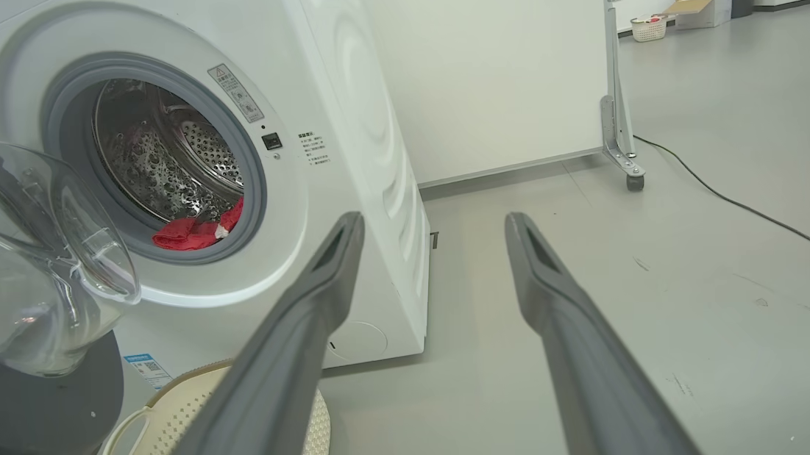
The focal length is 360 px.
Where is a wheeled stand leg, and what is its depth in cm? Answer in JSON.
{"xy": [635, 170], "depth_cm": 90.9}
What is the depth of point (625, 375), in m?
0.063
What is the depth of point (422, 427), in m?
0.547
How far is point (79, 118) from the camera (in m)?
0.498
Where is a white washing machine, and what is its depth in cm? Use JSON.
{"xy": [144, 34], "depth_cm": 41.6}
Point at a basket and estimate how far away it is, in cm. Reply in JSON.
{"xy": [647, 29], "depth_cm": 239.2}
